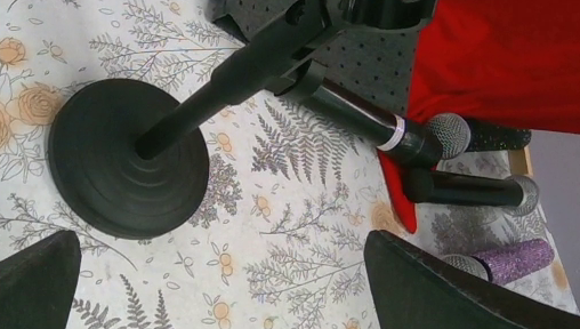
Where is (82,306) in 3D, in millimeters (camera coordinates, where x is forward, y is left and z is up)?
(277, 123, -84)

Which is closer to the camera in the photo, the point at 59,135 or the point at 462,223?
the point at 59,135

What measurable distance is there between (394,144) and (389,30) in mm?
316

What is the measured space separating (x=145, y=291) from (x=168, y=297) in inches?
0.66

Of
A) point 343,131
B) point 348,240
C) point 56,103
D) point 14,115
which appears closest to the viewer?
point 14,115

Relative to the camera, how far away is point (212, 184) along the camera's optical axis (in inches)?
14.54

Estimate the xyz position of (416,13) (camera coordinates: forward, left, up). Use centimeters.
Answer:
(17.7, -4.3, 5.2)

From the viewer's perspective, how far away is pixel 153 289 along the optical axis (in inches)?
12.23

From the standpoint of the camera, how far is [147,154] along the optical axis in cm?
30.8

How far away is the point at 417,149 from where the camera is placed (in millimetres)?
499

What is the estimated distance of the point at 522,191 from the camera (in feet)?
2.032

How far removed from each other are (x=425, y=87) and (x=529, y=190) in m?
0.178

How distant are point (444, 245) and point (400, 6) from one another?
0.419m

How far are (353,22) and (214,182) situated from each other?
0.210 metres

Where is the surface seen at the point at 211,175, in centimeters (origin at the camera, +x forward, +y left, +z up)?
(37.1, 6.0, -0.8)

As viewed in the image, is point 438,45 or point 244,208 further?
point 438,45

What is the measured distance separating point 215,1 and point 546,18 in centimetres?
38.9

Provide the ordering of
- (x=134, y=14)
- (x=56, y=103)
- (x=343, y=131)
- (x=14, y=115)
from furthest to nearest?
(x=343, y=131), (x=134, y=14), (x=56, y=103), (x=14, y=115)

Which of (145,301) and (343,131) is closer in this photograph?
(145,301)

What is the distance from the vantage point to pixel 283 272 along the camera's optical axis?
1.276ft

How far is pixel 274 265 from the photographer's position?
1.263ft

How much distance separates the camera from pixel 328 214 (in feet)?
1.456

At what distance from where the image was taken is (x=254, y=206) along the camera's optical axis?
390 mm
